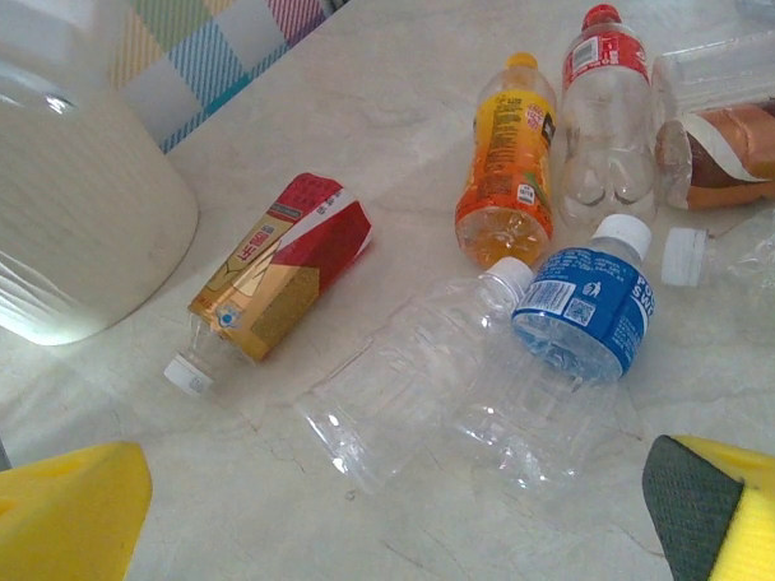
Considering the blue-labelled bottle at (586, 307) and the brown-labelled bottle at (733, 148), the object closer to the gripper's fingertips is the blue-labelled bottle.
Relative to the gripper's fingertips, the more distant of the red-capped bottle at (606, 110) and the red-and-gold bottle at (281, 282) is the red-capped bottle.
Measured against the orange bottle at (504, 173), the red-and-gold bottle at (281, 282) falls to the left in the image.
